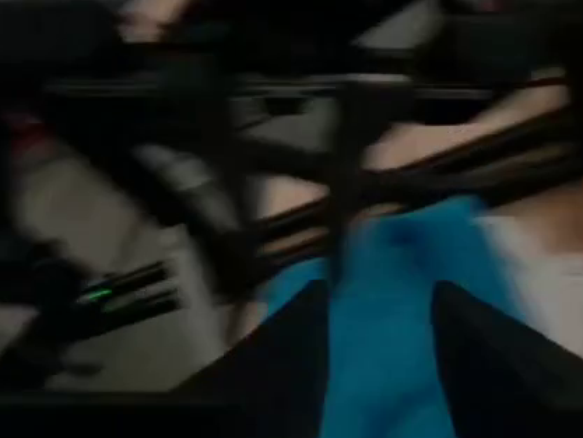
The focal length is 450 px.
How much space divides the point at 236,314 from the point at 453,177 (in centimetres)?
24.6

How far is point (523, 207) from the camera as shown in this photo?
0.348 m

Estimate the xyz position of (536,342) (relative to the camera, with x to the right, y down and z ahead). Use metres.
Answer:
(0.040, 0.020, 0.070)

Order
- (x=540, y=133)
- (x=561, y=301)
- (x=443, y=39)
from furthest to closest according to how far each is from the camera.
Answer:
(x=540, y=133), (x=561, y=301), (x=443, y=39)

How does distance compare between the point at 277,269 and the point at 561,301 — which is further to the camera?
the point at 277,269

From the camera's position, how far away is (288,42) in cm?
16.7

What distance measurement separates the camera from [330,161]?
6.47 inches

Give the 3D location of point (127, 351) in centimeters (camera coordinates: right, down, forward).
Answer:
(-18.2, 14.9, 52.9)

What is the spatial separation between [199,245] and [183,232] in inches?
0.74

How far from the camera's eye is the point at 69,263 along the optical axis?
0.569m

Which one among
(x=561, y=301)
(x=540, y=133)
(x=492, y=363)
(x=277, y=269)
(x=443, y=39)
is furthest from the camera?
(x=277, y=269)

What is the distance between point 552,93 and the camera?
385 mm

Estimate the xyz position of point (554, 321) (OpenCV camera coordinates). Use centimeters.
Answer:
(17.1, 6.6, 27.9)

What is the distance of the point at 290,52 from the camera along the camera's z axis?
6.63 inches

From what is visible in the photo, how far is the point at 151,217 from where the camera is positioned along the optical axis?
41.8 cm

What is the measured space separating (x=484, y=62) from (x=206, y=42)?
0.338 ft

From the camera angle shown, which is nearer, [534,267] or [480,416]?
[480,416]

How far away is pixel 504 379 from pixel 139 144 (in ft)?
1.155

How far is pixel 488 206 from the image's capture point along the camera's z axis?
0.369 metres

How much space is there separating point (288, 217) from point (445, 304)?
15.78 inches

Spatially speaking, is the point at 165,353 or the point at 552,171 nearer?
the point at 552,171

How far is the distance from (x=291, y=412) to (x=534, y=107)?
0.410m

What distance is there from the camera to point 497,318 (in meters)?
0.080
